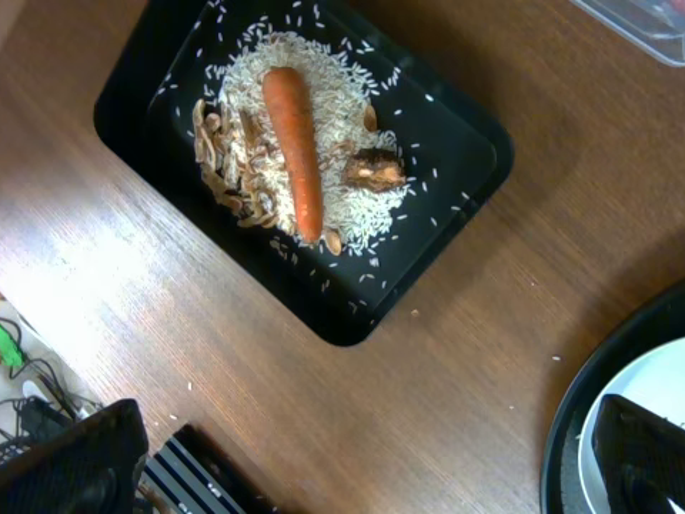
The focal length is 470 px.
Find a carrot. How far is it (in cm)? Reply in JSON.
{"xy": [284, 90], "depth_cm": 31.8}
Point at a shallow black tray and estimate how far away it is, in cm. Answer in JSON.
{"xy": [159, 83], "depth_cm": 37.2}
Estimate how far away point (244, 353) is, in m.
0.398
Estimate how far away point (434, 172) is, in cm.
33.1
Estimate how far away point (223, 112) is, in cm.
35.7
